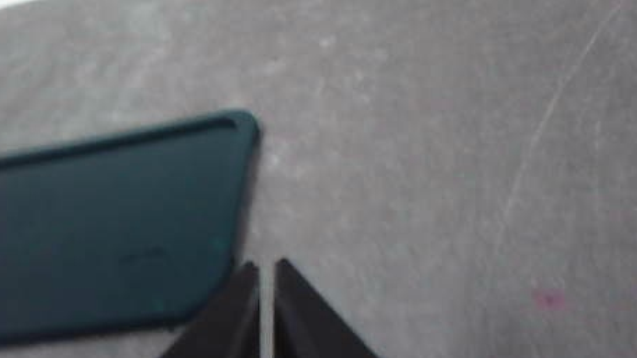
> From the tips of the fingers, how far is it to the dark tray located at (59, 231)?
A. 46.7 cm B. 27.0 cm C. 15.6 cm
B. 27.0 cm
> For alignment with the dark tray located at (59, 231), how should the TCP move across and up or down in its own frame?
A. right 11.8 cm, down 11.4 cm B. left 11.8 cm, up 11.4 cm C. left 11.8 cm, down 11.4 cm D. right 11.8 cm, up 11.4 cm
C. left 11.8 cm, down 11.4 cm
